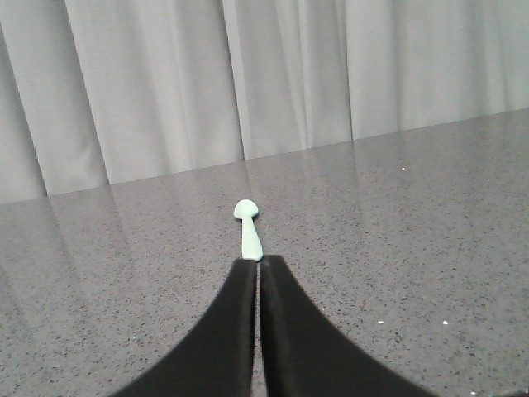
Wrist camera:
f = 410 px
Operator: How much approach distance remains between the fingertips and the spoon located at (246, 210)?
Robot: 14.8 in
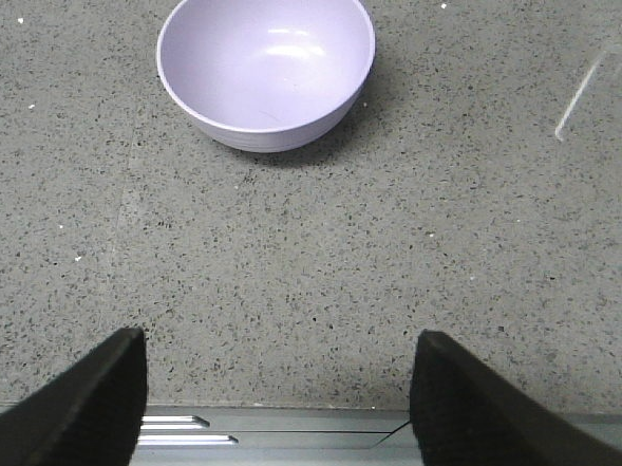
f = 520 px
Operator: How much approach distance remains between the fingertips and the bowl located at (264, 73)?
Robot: 11.1 in
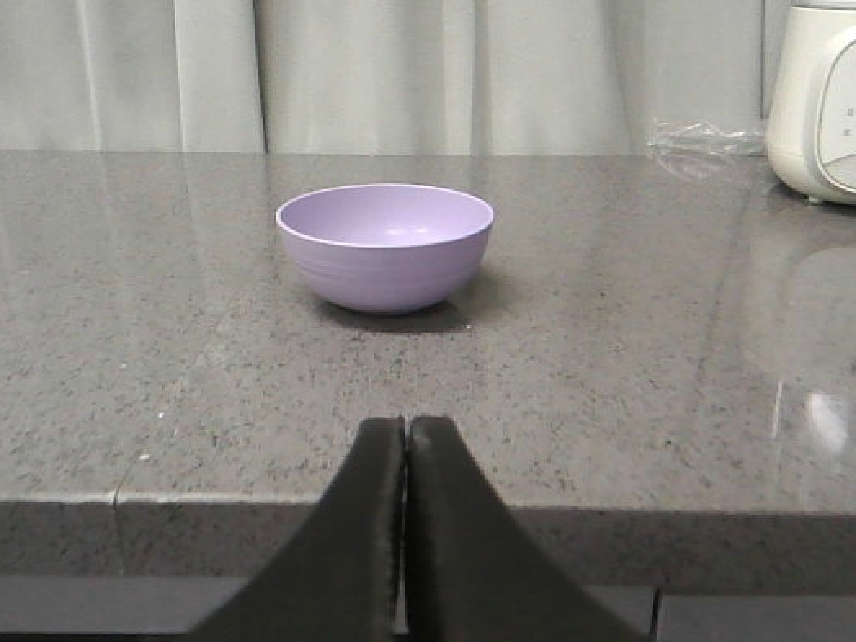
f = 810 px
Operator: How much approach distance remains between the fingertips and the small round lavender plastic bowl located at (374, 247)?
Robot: 12.2 in
